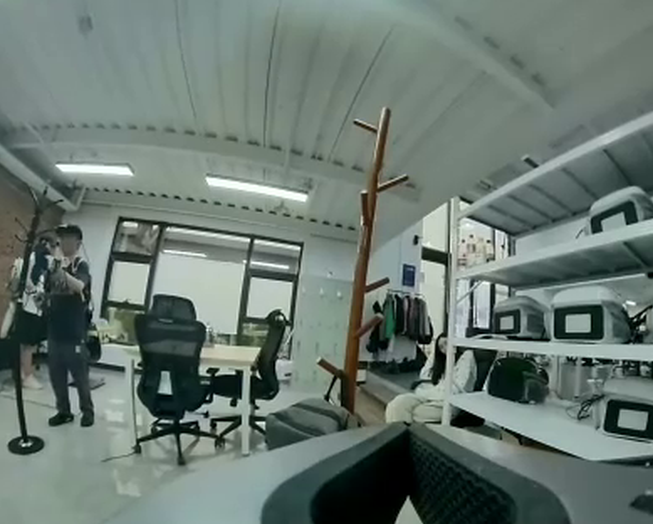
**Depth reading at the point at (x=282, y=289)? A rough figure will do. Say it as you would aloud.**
Four hundred forty-eight centimetres

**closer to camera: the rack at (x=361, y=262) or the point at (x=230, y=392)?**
The rack at (x=361, y=262)

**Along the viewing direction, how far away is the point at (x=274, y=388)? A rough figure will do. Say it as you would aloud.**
Two hundred eight centimetres

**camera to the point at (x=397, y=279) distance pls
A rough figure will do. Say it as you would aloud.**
Four hundred forty-six centimetres

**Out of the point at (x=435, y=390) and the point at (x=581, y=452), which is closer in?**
The point at (x=581, y=452)

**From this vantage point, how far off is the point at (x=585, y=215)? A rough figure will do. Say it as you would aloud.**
Ninety-nine centimetres

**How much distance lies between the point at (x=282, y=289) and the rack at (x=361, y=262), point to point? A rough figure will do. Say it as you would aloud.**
Four hundred centimetres

